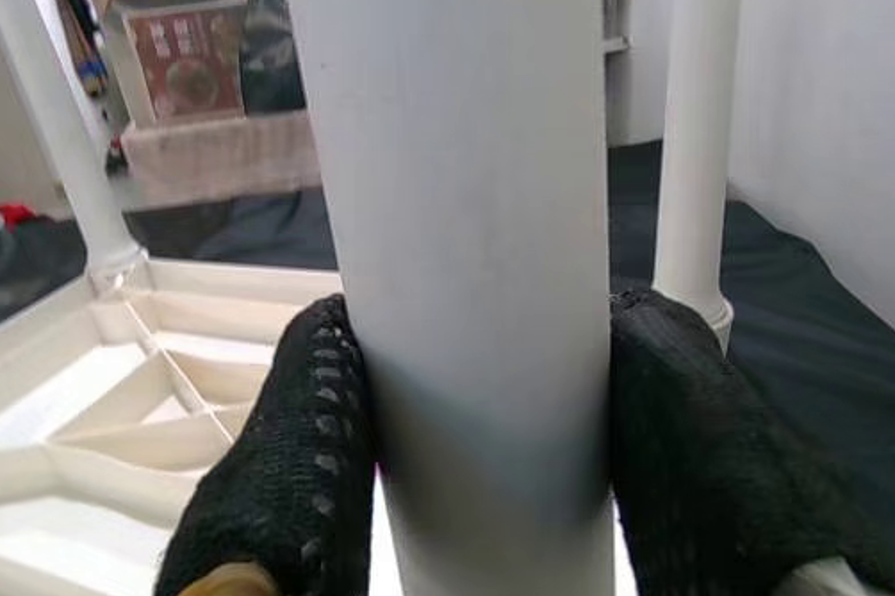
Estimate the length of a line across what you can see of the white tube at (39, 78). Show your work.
Real size: about 3.3 cm
Endpoints: (18, 87), (61, 70)
Apparent size = sqrt((61 - 18)^2 + (87 - 70)^2) = 46 px
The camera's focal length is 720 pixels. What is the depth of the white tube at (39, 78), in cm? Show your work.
Depth = focal length * real size / apparent size = 720 * 3.3 / 46 = 51.7 cm
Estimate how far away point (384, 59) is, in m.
0.068
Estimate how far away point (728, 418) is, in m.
0.066
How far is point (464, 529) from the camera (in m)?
0.085
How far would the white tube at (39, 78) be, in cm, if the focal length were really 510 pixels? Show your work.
Depth = focal length * real size / apparent size = 510 * 3.3 / 46 = 36.6 cm
